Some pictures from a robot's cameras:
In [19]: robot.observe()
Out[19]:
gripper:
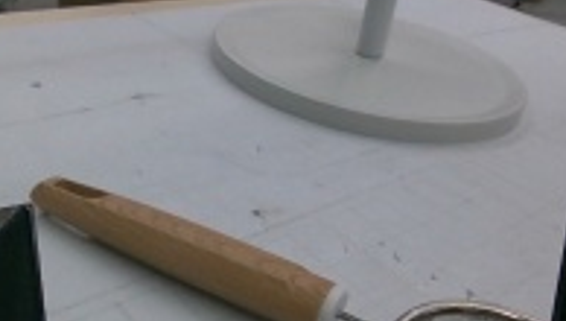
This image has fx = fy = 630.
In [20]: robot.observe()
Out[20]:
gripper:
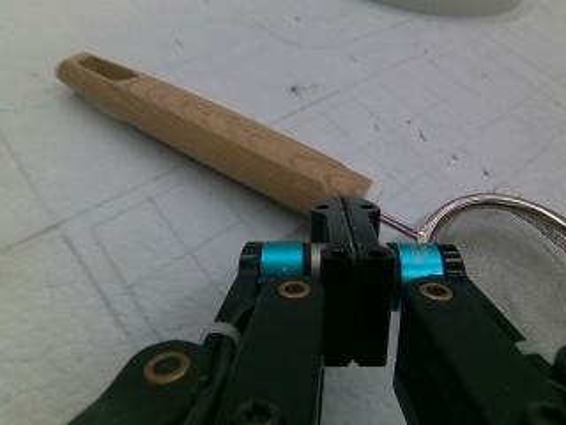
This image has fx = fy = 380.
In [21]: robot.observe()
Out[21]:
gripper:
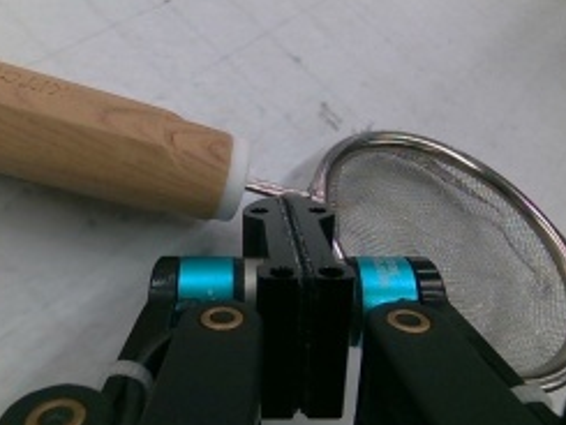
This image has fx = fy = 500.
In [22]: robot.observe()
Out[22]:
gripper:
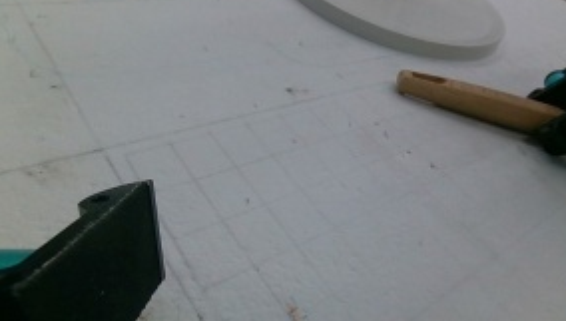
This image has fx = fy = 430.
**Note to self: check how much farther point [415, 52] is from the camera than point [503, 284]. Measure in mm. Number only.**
142

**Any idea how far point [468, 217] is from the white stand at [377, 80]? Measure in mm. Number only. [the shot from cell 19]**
130

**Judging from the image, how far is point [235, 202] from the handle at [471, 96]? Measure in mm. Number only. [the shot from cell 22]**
169

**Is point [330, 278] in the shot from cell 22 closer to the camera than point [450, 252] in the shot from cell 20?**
no

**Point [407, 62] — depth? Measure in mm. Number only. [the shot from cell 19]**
437

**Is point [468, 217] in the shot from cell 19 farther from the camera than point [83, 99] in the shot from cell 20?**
yes

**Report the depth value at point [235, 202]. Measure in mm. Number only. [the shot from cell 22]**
178

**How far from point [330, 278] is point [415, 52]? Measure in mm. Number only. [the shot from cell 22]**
215

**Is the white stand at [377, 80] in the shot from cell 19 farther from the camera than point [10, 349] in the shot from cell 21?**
yes

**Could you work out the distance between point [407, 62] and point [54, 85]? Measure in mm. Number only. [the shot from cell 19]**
230

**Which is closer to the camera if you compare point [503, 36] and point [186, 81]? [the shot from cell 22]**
point [186, 81]

